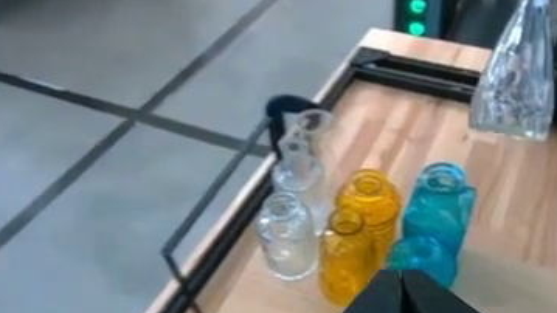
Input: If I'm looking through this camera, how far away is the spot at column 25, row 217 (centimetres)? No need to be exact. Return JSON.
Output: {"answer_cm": 202}
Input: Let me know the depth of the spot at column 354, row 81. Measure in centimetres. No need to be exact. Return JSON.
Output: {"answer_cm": 92}
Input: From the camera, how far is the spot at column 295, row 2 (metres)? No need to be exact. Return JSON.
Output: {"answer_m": 3.16}
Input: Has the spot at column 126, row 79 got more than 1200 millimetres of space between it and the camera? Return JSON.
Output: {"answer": true}
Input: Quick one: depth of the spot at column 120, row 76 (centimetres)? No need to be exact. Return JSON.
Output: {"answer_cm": 272}
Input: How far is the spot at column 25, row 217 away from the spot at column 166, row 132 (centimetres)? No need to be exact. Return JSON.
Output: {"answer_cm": 64}
